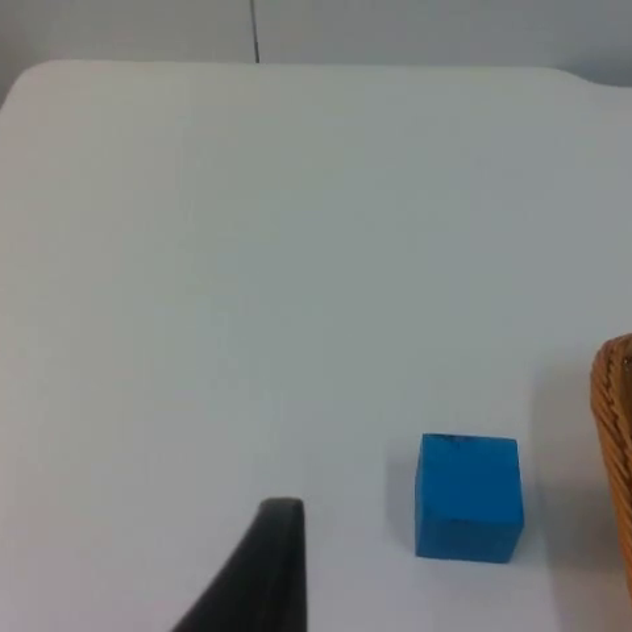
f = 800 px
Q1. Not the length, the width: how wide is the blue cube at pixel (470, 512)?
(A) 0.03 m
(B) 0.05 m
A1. B

